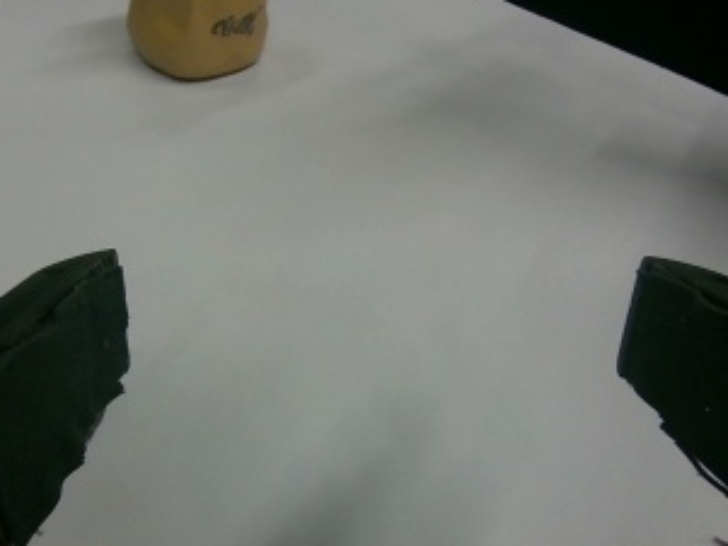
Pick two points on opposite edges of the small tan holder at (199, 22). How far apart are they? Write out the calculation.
Real size ≈ 8.1 cm
Edge pixels: (129, 24), (267, 24)
Size in the image = 267 − 129 = 138 px
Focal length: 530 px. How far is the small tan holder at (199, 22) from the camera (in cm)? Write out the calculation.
Distance from the camera = focal length × real size / size in the image = 530 × 8.1 / 138 = 31.1 cm
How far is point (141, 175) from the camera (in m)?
0.248
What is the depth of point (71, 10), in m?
0.349
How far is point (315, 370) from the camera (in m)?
0.192
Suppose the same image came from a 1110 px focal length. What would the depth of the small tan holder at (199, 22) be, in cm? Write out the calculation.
Distance from the camera = focal length × real size / size in the image = 1110 × 8.1 / 138 = 65.2 cm
